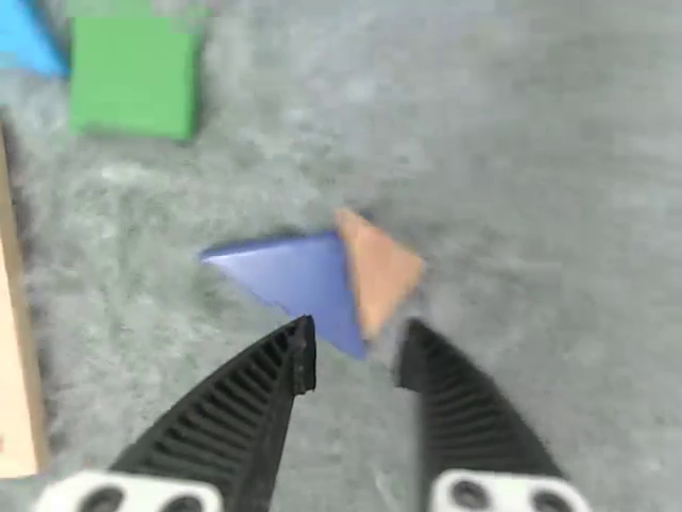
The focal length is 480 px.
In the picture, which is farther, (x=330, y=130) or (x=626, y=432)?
(x=626, y=432)

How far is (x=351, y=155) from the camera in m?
0.17

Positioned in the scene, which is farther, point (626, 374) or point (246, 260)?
point (626, 374)

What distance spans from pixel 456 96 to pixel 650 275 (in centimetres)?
10.2

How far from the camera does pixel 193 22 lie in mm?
156

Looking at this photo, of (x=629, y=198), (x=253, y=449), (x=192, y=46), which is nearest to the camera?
(x=253, y=449)

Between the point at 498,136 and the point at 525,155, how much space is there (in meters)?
0.01

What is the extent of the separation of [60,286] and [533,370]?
0.564 feet

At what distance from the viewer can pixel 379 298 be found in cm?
16.4

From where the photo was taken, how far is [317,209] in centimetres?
16.7

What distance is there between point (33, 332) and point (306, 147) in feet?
0.36

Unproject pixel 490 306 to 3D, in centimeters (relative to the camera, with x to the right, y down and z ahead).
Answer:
(5.2, 1.9, 17.9)

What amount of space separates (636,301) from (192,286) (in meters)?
0.17

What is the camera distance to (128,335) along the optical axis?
0.544 ft

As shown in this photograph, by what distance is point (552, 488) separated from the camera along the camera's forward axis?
0.07 metres

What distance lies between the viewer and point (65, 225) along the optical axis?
0.16 m

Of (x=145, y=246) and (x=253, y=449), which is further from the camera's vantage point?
(x=145, y=246)

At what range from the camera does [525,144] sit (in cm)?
17.3

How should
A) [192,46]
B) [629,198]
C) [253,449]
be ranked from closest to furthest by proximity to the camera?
1. [253,449]
2. [192,46]
3. [629,198]

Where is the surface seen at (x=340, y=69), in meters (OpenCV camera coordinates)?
(-0.004, -0.063, 0.163)

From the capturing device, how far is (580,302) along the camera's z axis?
0.18m

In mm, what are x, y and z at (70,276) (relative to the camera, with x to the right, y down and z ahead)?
(-94, 7, 161)
